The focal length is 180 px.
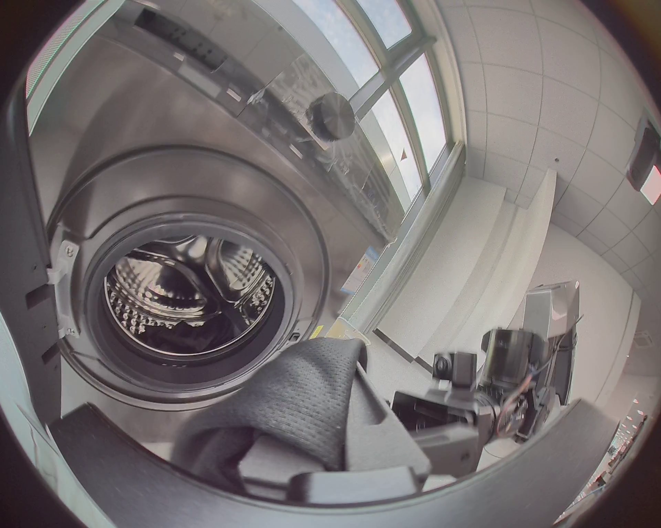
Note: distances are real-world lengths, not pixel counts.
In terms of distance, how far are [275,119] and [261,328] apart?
0.35 metres

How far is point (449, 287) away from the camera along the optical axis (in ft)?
6.79

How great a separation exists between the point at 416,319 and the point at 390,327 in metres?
0.36

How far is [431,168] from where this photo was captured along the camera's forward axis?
1.97 m

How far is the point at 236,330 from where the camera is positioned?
0.37 meters

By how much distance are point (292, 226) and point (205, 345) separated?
0.33m

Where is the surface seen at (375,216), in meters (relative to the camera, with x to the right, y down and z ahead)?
(0.085, -0.088, 0.320)

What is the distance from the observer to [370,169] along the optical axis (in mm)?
270

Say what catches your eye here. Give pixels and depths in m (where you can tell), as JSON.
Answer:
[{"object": "grey cloth", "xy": [302, 399]}, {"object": "drum", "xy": [190, 295], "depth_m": 0.454}]

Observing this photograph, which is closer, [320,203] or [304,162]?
[304,162]

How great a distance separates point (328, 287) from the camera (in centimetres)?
34.9

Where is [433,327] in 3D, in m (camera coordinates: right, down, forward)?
(1.307, 0.810, 1.997)

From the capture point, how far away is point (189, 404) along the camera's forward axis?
0.791ft

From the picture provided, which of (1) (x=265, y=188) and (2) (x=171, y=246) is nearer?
(1) (x=265, y=188)

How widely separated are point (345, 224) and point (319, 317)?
0.677ft

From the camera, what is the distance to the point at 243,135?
0.14 m

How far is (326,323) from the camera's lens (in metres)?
0.41

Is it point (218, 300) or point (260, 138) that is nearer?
point (260, 138)
